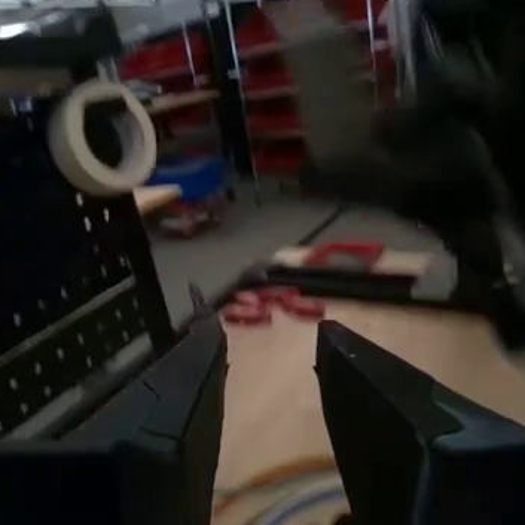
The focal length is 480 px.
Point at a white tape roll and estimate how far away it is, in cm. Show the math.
Location: (103, 180)
Edges: (101, 81), (101, 194)
Size in the image = 194 − 81 = 113 px
True size ≈ 11.9 cm
Distance from the camera = focal length × true size ÷ size in the image = 480 × 11.9 ÷ 113 = 50.5 cm
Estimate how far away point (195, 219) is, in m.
3.862
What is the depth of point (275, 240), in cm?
328.8
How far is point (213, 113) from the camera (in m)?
4.146
